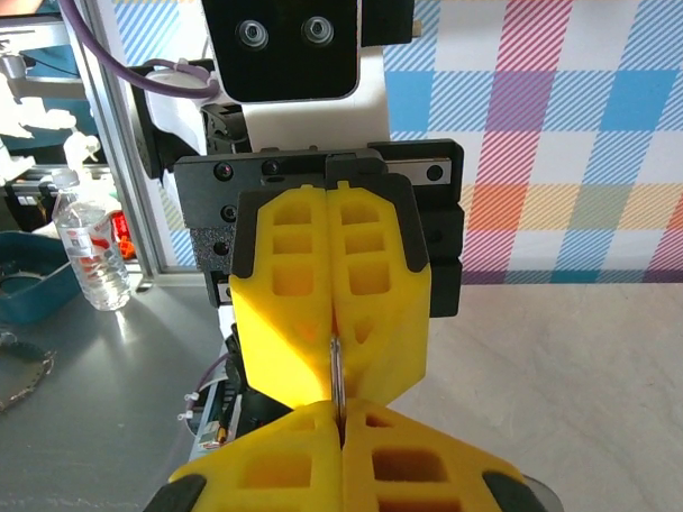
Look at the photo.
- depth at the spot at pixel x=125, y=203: 709 mm
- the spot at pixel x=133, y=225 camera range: 732 mm
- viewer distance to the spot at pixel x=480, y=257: 805 mm
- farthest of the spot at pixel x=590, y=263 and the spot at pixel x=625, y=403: The spot at pixel x=590, y=263
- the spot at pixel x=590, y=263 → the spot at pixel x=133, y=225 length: 814 mm
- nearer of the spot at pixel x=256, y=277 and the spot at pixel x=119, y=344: The spot at pixel x=256, y=277
